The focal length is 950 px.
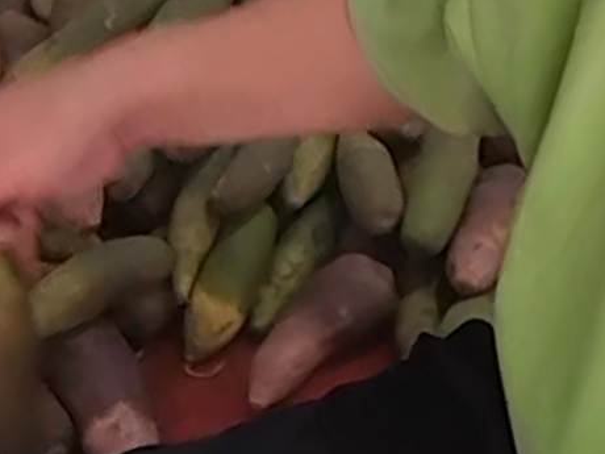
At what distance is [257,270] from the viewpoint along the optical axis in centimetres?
96.5

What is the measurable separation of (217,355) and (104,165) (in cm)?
53.7

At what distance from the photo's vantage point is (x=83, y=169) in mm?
428

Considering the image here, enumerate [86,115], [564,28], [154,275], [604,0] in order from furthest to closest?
[154,275]
[86,115]
[564,28]
[604,0]

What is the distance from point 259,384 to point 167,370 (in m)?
0.111

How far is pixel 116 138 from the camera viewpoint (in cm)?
43.4

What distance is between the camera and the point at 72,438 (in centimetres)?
81.2

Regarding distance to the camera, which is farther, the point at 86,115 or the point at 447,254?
the point at 447,254

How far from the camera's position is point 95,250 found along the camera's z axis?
881 mm

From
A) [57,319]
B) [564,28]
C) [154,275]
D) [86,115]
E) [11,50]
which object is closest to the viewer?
[564,28]

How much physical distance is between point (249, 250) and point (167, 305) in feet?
0.325

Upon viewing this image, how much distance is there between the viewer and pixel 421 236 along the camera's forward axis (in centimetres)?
93.2

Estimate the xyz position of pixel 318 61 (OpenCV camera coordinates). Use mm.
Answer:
(8, -83, 484)

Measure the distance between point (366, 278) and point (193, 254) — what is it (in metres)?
0.173

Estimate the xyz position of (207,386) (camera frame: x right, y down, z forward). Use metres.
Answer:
(-0.095, 0.160, 0.942)

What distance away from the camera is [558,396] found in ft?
1.018

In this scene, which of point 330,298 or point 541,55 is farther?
point 330,298

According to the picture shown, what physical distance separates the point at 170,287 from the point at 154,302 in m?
0.023

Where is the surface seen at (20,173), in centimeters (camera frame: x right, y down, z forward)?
(-12.3, -2.4, 40.7)

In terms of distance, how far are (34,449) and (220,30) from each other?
481 mm

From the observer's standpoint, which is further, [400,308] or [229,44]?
[400,308]

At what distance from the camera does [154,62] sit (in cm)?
43.8

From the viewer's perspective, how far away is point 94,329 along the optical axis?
2.841 feet
